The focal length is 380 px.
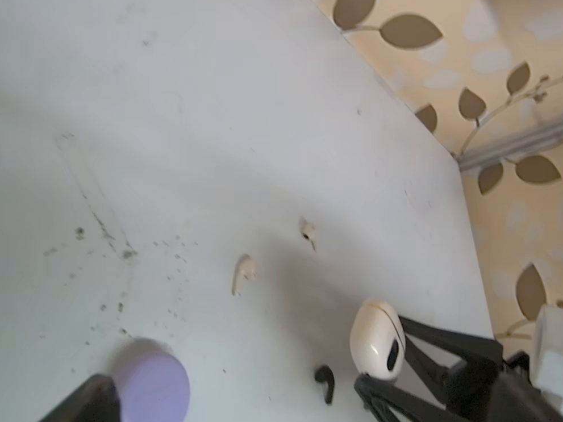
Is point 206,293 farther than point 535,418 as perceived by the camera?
Yes

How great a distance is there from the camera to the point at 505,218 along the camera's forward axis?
880mm

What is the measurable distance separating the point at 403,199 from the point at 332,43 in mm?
265

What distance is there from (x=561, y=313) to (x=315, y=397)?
0.229 m

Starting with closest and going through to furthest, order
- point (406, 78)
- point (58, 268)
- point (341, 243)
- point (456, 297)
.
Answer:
point (58, 268) < point (341, 243) < point (456, 297) < point (406, 78)

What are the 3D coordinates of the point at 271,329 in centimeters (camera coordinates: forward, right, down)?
(34.1, -0.7, 9.5)

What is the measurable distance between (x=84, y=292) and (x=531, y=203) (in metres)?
0.931

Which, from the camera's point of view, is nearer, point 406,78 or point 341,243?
point 341,243

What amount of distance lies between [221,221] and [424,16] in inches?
20.80

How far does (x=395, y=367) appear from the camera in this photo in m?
0.248

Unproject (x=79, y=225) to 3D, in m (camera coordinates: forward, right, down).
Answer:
(0.248, -0.125, 0.007)

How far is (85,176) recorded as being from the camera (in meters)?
0.258

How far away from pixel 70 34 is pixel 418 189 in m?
0.589

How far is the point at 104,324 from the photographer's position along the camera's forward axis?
245mm

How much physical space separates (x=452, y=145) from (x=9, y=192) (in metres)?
0.936

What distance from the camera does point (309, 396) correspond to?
0.353 meters

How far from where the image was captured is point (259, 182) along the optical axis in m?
0.379

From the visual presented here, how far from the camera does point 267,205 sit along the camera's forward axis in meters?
0.379

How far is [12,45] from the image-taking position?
0.245 metres

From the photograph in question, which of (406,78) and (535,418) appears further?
(406,78)

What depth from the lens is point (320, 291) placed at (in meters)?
0.403

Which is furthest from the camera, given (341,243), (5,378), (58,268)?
(341,243)

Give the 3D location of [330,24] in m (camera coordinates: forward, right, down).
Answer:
(0.602, 0.083, -0.288)
